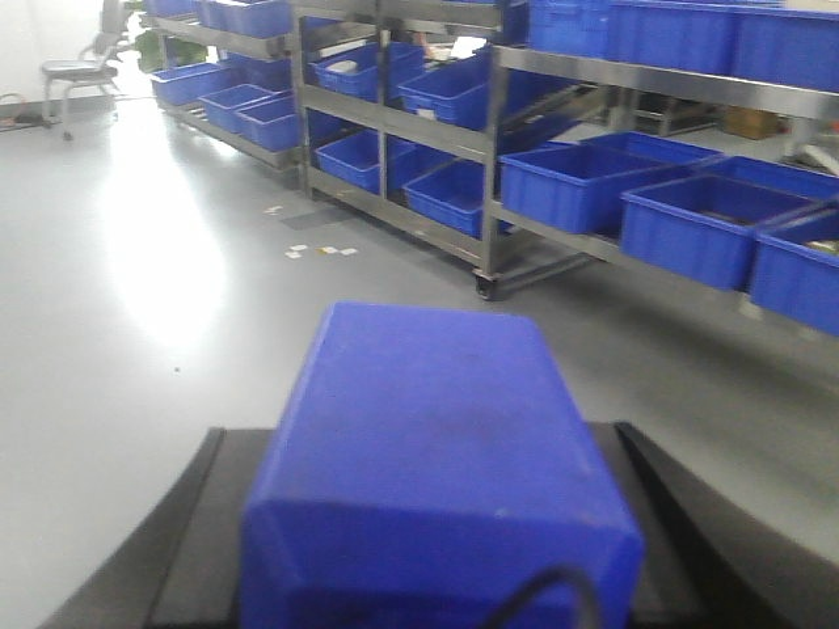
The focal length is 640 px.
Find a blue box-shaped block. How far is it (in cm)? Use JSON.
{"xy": [433, 472], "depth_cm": 8.0}
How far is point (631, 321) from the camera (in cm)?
219.3
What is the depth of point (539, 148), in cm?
221.7
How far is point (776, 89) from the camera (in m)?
1.391
